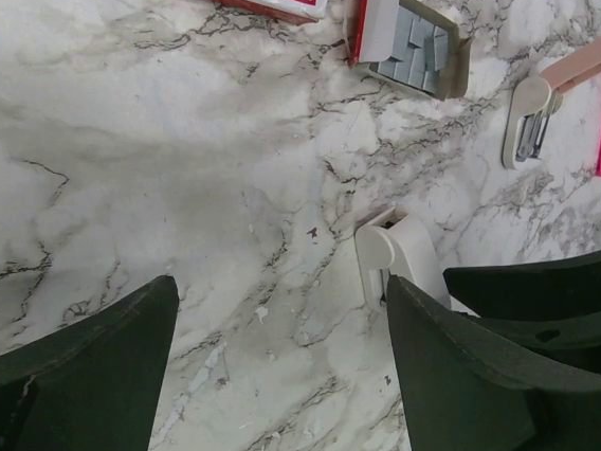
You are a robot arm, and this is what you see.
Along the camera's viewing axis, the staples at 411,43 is 0.232 m out.
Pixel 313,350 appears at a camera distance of 0.252 m.
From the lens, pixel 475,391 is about 0.074 m away.
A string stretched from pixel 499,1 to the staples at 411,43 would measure 0.109 m.
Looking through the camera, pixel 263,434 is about 0.242 m away.
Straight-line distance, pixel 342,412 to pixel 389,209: 0.129 m.
